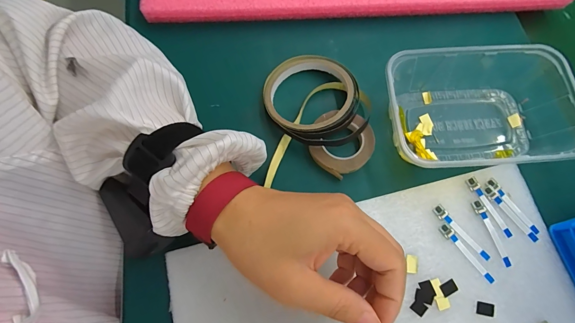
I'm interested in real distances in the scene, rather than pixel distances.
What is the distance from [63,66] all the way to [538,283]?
0.426 metres

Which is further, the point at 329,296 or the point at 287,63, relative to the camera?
the point at 287,63

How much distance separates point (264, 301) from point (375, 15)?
0.327 meters

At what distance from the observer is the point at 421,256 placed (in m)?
0.255

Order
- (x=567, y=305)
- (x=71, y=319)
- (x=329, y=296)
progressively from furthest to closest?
(x=567, y=305) → (x=71, y=319) → (x=329, y=296)

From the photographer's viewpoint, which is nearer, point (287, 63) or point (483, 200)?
point (483, 200)

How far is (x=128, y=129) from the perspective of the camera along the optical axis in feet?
0.763

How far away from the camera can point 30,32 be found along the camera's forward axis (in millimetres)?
225

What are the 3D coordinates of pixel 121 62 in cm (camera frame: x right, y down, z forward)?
(-12.6, -7.5, 23.4)

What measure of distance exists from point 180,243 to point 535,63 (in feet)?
1.198

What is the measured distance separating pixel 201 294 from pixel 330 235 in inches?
5.30

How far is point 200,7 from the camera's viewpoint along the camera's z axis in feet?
1.077

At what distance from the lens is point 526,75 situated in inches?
11.43

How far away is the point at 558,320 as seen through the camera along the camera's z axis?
0.782ft

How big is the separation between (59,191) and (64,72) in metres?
0.092

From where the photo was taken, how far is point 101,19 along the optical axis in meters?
0.271

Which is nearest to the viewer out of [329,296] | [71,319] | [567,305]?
[329,296]

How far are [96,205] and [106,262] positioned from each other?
0.171 ft

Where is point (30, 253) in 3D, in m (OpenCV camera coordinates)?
(-0.178, 0.064, 0.213)

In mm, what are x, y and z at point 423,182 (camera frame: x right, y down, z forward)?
(128, 20, 277)

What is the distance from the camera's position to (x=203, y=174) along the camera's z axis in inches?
7.88

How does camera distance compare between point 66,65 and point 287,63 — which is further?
point 287,63

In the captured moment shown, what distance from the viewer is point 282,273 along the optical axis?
17.3 centimetres
